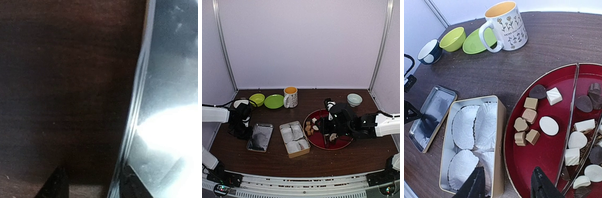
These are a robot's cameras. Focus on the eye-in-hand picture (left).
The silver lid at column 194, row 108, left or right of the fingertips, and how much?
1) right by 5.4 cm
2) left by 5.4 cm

1

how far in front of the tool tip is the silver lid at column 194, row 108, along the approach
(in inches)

0.4 in

